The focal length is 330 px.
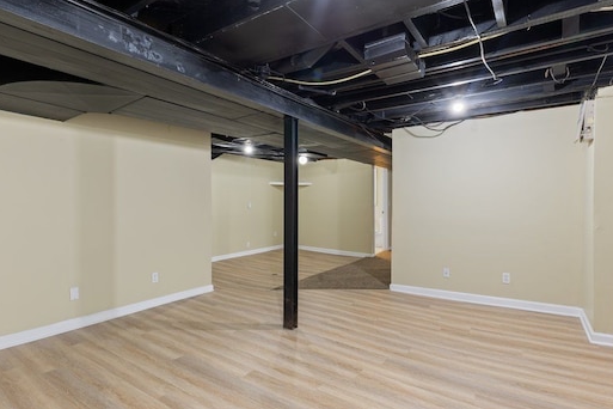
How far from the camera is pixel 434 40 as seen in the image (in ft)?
7.78

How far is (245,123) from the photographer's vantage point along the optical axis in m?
3.64

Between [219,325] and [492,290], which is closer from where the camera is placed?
[219,325]

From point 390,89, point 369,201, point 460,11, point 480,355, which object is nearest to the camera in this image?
point 460,11

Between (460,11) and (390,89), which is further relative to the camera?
(390,89)

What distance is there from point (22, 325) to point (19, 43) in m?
2.53

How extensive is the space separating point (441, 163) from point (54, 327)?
15.6 ft

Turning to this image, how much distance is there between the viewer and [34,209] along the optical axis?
3023 mm

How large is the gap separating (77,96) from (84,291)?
1.98 meters

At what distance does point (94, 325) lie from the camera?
11.0 feet

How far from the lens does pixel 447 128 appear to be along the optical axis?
14.4ft

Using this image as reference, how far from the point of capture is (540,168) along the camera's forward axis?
392 cm

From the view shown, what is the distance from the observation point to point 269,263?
6693 millimetres

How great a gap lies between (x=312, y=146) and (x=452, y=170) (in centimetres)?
199

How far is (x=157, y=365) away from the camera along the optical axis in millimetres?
2561

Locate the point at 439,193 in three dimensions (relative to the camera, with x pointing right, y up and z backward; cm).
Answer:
(177, 15, -448)

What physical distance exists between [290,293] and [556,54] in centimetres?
298

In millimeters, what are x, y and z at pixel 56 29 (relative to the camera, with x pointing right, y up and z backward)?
(-1220, 854, -1582)

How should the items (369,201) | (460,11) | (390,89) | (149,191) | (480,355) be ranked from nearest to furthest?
(460,11), (480,355), (390,89), (149,191), (369,201)

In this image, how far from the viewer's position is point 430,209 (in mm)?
4528

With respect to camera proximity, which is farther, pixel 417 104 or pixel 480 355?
pixel 417 104

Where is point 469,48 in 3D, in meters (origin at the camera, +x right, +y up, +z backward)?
(1.24, 1.19, -2.56)

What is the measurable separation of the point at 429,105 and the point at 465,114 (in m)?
0.62
